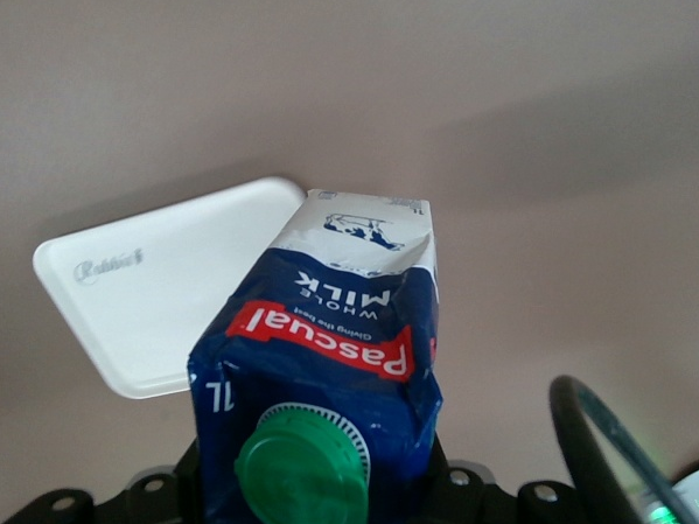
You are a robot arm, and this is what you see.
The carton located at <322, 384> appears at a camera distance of 11.7cm.
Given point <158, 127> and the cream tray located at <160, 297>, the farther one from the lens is the cream tray located at <160, 297>.
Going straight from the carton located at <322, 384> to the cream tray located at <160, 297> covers 42.9cm.
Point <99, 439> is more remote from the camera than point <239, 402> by 48.9cm.
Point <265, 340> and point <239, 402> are 1.8cm apart.
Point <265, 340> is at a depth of 12.7cm.
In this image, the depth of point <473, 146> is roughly 41.6cm.
